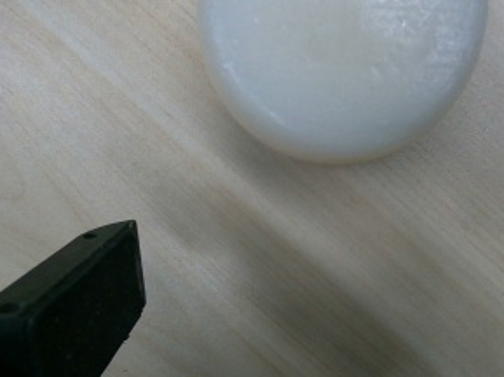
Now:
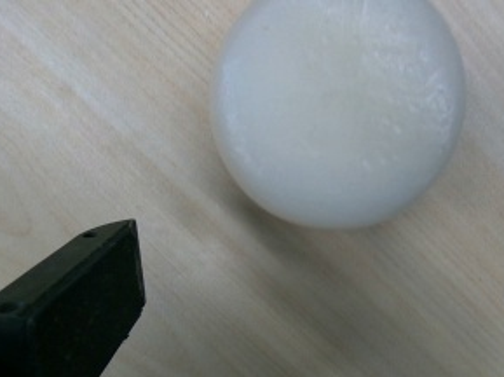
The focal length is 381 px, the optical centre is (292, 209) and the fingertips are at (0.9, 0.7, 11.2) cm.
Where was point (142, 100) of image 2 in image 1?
[133, 46]
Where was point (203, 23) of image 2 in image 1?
out of view
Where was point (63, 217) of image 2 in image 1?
[57, 178]
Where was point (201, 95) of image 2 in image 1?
[195, 37]
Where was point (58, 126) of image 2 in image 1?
[48, 80]
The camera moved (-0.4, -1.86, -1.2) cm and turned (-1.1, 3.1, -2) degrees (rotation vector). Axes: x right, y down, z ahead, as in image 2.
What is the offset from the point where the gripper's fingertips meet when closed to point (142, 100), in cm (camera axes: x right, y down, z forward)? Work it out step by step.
Same point in image 1: (133, 46)
Lens distortion: small
With the camera's turn undone = (133, 46) rotated by (1.1, -3.1, 2) degrees = (113, 27)
Disparity in y = 27 - 100 = -73 px
Pixels from centre = 27 - 209 = -182 px
Depth = (focal length × move down - pixels from centre × move ahead) / disparity = (381 × (-1.86) - (-182) × (-1.2)) / (-73) = (-708.66 - 218.4) / (-73) = -927.06 / (-73) = 12.7 cm
Right of the camera = (x - centre x) × depth / focal length = (142 - 292) × 12.7 / 381 = -5.0 cm
Down from the camera = (y - centre y) × depth / focal length = (100 - 209) × 12.7 / 381 = -3.6 cm
Offset = (right, down, depth) - fingertips = (-5.0, -3.6, 12.7) - (0.9, 0.7, 11.2) = (-5.9, -4.3, 1.5) cm
Between the fingers? no
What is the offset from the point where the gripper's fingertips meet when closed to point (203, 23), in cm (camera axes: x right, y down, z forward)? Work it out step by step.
Same point in image 1: out of view, so can't triangulate
Depth by eye ≈ 12.3 cm
Right of the camera = (x - centre x) × depth / focal length = (203 - 292) × 12.3 / 381 = -2.9 cm
Down from the camera = (y - centre y) × depth / focal length = (23 - 209) × 12.3 / 381 = -6.0 cm
Offset = (right, down, depth) - fingertips = (-2.9, -6.0, 12.3) - (0.9, 0.7, 11.2) = (-3.8, -6.7, 1.1) cm
Between the fingers? no
